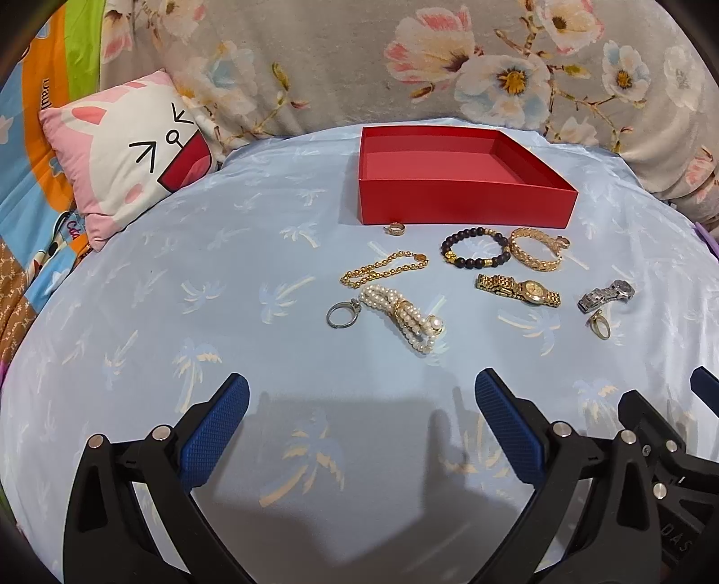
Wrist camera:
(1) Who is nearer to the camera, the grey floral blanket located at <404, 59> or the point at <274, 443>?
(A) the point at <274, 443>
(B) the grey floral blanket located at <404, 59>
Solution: (A)
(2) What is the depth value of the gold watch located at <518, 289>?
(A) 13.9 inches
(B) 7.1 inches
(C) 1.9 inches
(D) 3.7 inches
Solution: (B)
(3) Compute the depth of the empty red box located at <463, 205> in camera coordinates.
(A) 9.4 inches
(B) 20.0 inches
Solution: (A)
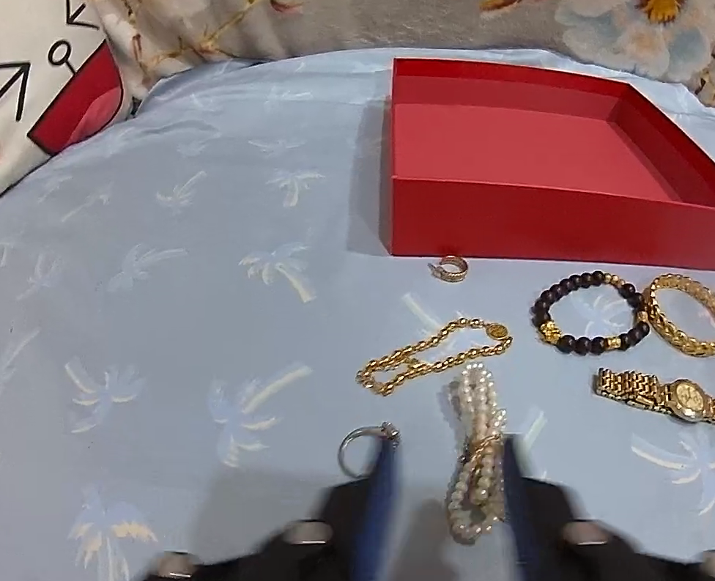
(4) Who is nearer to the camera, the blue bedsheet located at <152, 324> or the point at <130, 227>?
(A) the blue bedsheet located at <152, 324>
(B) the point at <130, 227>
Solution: (A)
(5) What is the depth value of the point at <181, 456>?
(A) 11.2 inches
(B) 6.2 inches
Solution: (B)
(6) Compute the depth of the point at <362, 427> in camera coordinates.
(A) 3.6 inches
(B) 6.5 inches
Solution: (B)
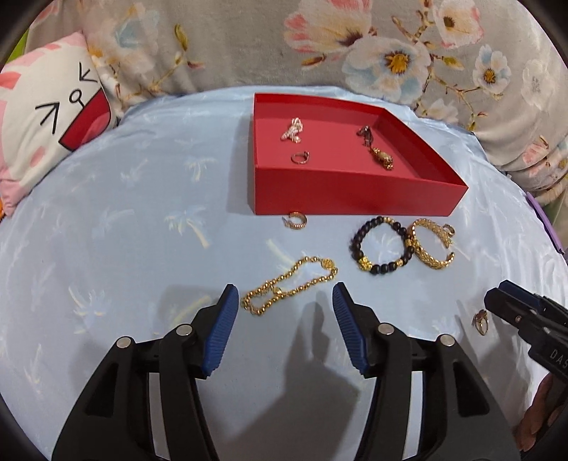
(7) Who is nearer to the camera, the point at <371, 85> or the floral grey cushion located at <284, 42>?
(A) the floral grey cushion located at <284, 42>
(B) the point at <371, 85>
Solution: (A)
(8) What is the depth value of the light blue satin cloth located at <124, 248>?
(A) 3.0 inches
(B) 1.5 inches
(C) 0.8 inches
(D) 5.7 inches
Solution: (D)
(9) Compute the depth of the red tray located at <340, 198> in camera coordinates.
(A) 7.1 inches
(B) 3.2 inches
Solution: (A)
